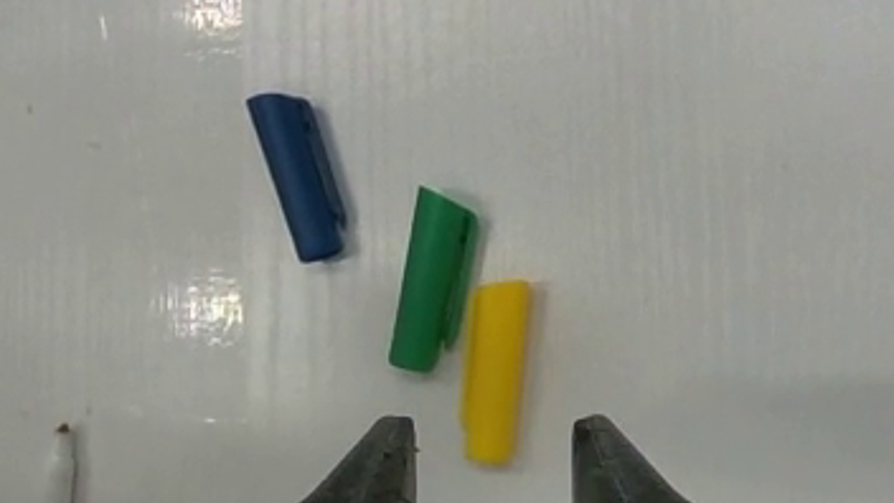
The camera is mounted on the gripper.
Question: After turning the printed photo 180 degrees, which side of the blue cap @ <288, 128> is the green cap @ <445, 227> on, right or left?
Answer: Left

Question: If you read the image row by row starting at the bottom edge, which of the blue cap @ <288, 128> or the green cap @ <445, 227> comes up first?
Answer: The green cap

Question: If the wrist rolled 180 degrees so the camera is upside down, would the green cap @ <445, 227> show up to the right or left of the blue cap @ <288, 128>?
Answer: Left

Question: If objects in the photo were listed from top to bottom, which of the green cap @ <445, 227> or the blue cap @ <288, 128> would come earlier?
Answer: The blue cap

